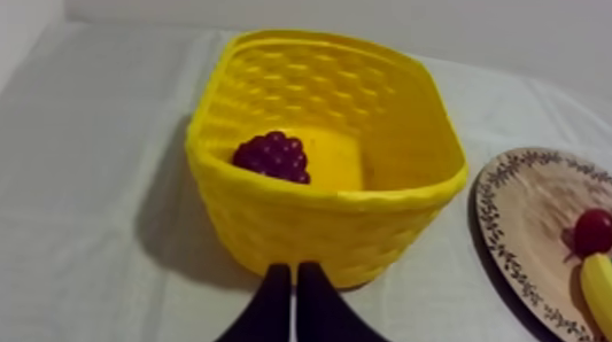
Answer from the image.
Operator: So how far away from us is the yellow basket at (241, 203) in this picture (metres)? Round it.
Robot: 0.27
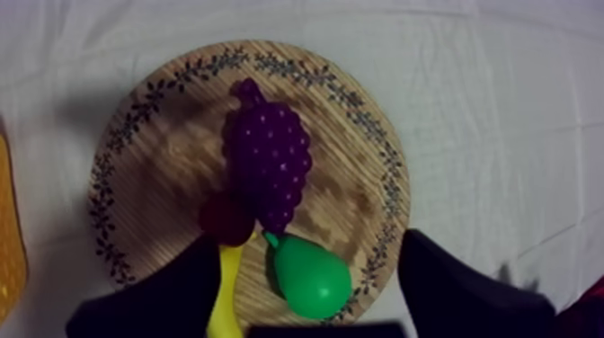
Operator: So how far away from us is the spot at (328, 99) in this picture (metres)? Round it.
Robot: 0.34
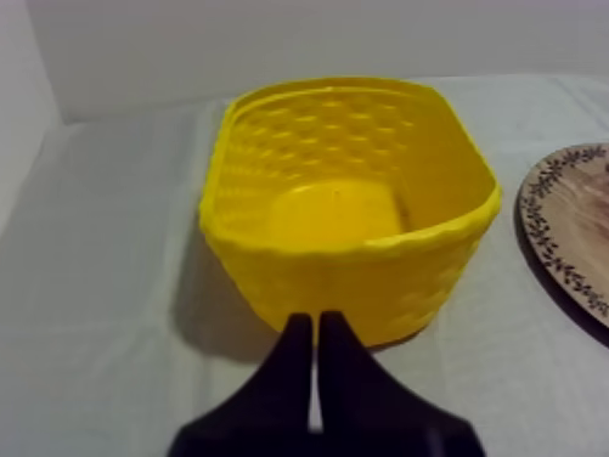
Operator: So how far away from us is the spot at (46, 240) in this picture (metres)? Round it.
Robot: 0.46
